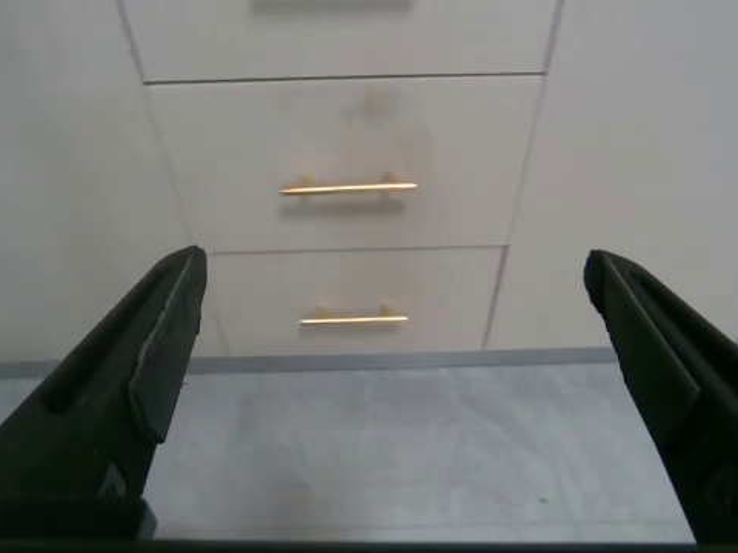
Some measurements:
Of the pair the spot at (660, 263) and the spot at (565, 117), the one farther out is the spot at (660, 263).
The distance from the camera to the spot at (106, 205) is 58.0 centimeters.
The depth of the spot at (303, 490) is 72.0 centimeters.
